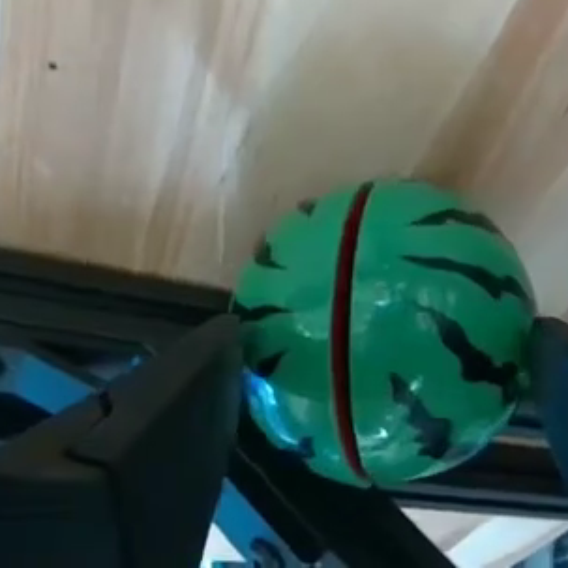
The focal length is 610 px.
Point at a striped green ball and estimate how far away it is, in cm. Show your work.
Location: (387, 297)
Edge pixels: (365, 185), (411, 479)
Span in pixels = √((411 - 365)² + (479 - 185)²) = 298 px
Physical span ≈ 5.5 cm
Depth = focal length · physical span / span in pixels = 610 · 5.5 / 298 = 11.3 cm
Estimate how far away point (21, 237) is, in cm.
14.3
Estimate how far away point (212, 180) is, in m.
0.136
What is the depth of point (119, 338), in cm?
13.8
